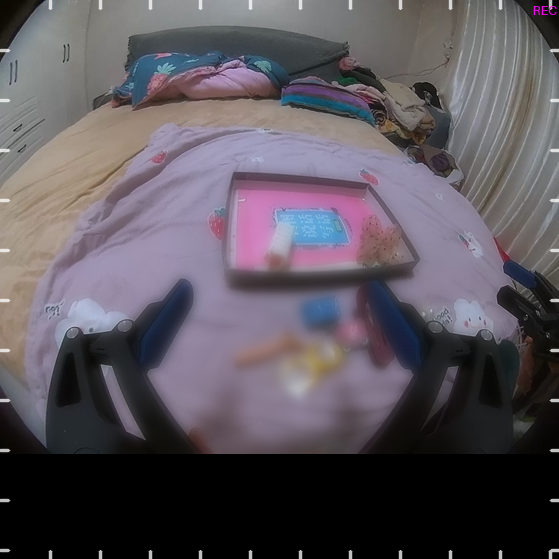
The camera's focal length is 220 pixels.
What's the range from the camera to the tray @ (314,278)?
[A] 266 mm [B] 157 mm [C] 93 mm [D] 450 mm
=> A
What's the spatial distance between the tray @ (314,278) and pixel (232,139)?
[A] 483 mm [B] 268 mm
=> A
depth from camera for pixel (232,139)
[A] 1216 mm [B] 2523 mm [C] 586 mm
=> C
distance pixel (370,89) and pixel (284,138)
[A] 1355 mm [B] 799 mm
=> A
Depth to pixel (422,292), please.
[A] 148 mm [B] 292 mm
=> B
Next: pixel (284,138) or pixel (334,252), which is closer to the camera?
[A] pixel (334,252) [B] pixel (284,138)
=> A
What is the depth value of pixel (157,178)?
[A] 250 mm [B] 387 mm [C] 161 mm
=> B
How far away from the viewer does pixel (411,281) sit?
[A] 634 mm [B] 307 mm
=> B
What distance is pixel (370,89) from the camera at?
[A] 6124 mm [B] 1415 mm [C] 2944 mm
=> B
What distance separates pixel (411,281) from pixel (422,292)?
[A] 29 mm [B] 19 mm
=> A
